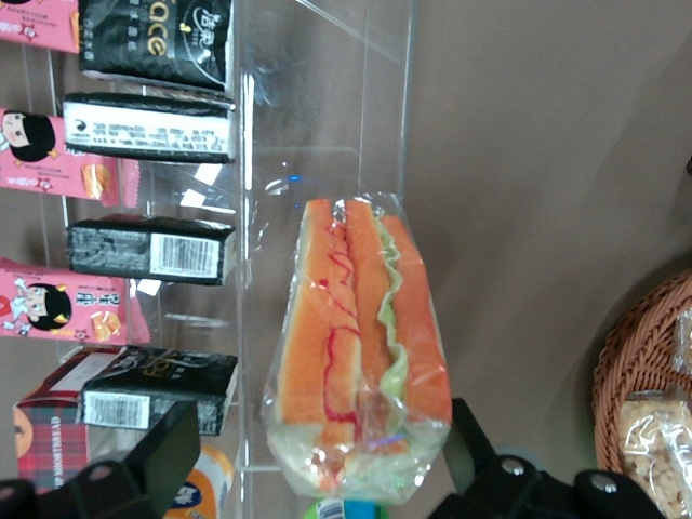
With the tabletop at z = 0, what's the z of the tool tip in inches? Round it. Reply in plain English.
I'd estimate 8 inches.
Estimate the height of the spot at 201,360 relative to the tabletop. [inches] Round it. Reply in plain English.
Its height is 4 inches.
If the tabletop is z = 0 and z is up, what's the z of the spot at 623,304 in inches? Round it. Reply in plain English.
Its height is 0 inches.
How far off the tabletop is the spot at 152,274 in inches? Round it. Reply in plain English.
It's 6 inches up.
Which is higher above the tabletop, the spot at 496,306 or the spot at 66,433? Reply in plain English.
The spot at 66,433 is higher.
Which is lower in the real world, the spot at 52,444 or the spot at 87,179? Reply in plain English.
It's the spot at 87,179.
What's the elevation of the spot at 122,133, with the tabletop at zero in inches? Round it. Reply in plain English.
It's 6 inches up.
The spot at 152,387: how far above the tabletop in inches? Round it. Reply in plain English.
It's 5 inches up.
